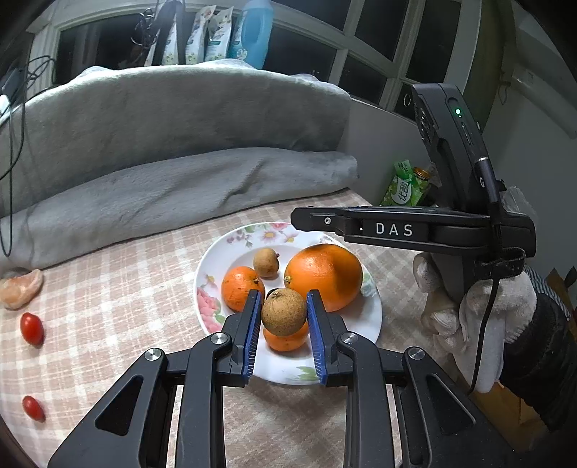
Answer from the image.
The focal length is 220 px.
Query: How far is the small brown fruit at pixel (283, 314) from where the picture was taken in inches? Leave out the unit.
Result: 4.3
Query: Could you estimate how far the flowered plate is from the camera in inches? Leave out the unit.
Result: 5.8
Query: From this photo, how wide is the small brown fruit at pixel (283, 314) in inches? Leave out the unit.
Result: 0.9
